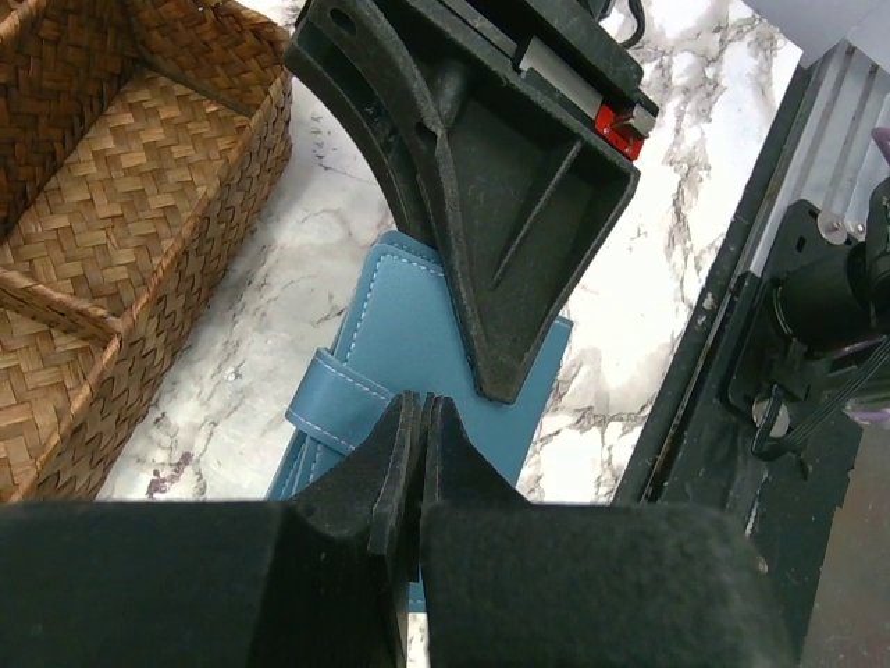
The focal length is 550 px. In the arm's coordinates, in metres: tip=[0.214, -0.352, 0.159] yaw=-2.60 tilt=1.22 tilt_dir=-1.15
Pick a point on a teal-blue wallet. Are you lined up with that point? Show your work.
Teal-blue wallet: pixel (397, 344)
Going straight down, the gripper lands at: (352, 465)
Offset right in the image ≈ -0.008 m, ignoring height (the point only appears right of the landing spot because of the viewpoint)
Offset up in the image ≈ 0.019 m
Image right, in the arm's axes = (cos(yaw), sin(yaw)) = (cos(-2.60), sin(-2.60)) = (-0.857, -0.516)
Image up, in the arm's axes = (-sin(yaw), cos(yaw)) = (0.516, -0.857)
Move = offset right · image right + offset up · image up = -0.008 · (-0.857, -0.516) + 0.019 · (0.516, -0.857) = (0.017, -0.012) m
Target = tip + move = (0.214, -0.352) + (0.017, -0.012) = (0.231, -0.364) m
Distance to move = √(0.017² + (-0.012)²) = 0.021 m
Lined up (within 0.02 m)? 0.021 ≥ 0.02, so no
